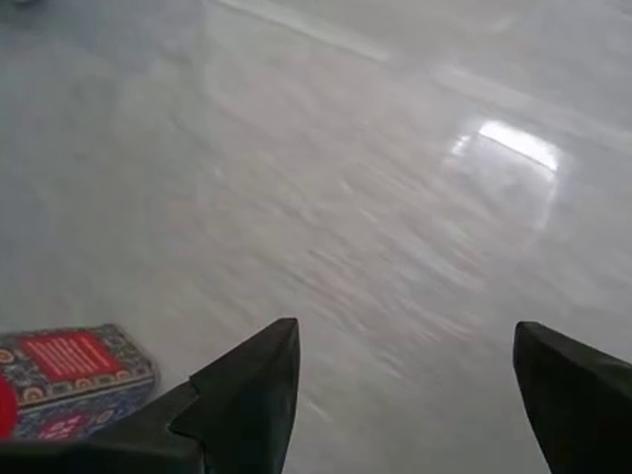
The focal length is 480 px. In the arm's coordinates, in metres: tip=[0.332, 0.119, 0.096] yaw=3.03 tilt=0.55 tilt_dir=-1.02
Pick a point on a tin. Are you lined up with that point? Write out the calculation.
Tin: pixel (14, 382)
Spot straight below the gripper: (472, 316)
Error right in the picture ≈ -0.161 m
Error up in the picture ≈ -0.025 m
Picture right, in the arm's axes = (cos(yaw), sin(yaw)) = (cos(3.03), sin(3.03)) = (-0.994, 0.111)
Picture up, in the arm's axes = (-sin(yaw), cos(yaw)) = (-0.111, -0.994)
Move = error right · picture right + error up · picture up = -0.161 · (-0.994, 0.111) + (-0.025) · (-0.111, -0.994) = (0.163, 0.007) m
Goal = tip + move = (0.332, 0.119) + (0.163, 0.007) = (0.495, 0.126) m
Length of the move = √(0.163² + 0.007²) = 0.163 m
Lined up (within 0.02 m)? 0.163 ≥ 0.02, so no
